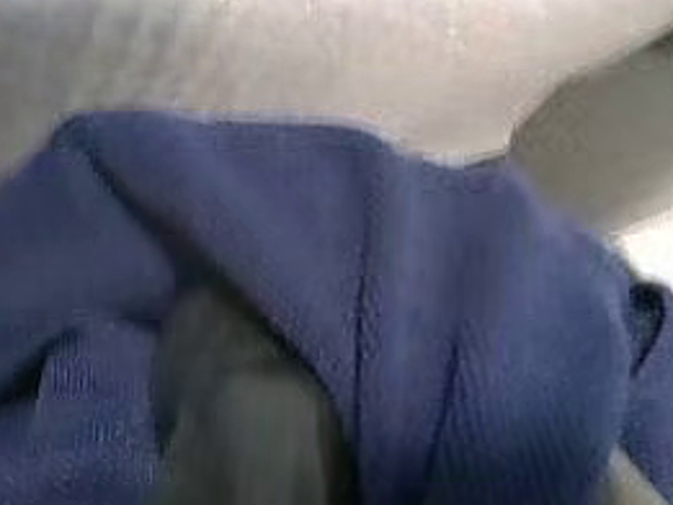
Measured from the camera, the farther of the spot at (609,392) and the spot at (99,349) is the spot at (99,349).
The photo places the spot at (429,220) at a depth of 85 millimetres.
The camera sees the spot at (331,176) at a depth of 91 millimetres.
The distance between the camera and the spot at (248,45) comes out to 204 millimetres.
